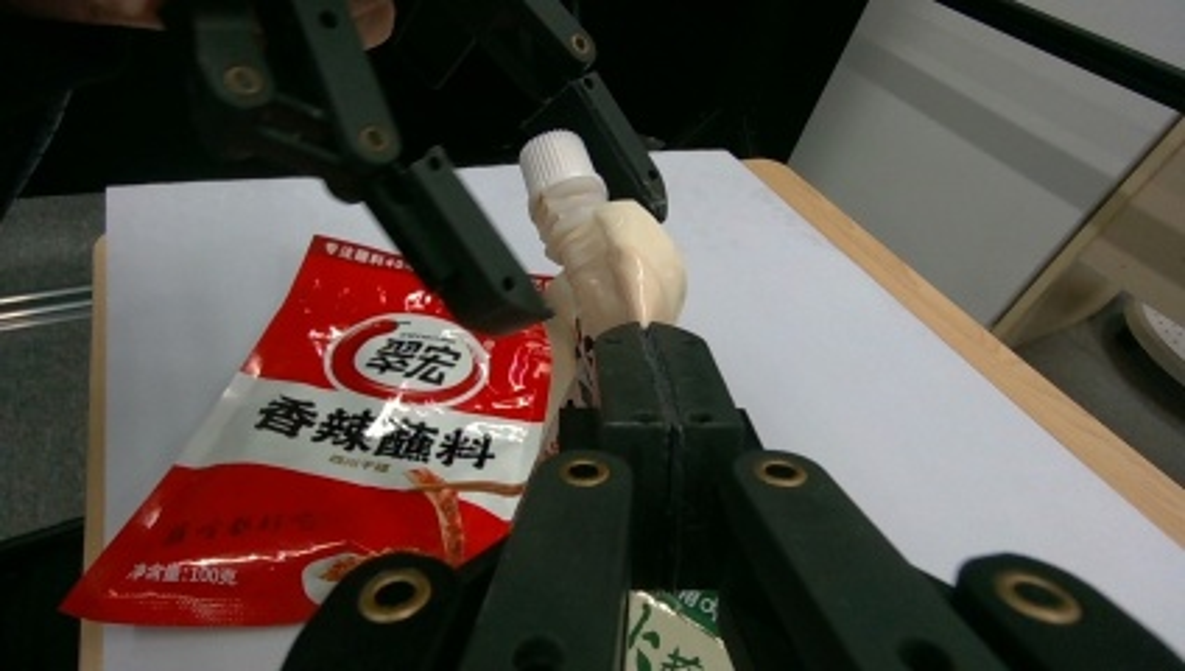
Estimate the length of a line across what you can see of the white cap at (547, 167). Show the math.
Physical size ≈ 1.4 cm
Edges: (524, 171), (590, 161)
Apparent size = √((590 − 524)² + (171 − 161)²) = 67 px
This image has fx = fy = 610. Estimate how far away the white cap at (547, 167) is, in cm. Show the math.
Depth = focal length × physical size / apparent size = 610 × 1.4 / 67 = 12.7 cm
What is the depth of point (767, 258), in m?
0.47
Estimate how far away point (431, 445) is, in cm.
28.8
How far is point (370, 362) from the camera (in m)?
0.32
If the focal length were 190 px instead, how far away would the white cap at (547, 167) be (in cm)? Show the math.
Depth = focal length × physical size / apparent size = 190 × 1.4 / 67 = 4.0 cm
